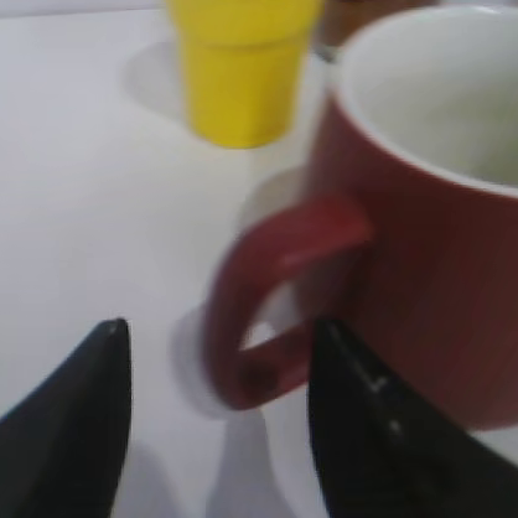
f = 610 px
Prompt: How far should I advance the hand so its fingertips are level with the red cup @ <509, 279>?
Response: about 5 mm

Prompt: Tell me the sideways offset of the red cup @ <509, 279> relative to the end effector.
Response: 57 mm right

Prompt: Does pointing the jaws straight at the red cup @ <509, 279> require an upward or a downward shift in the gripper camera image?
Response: up

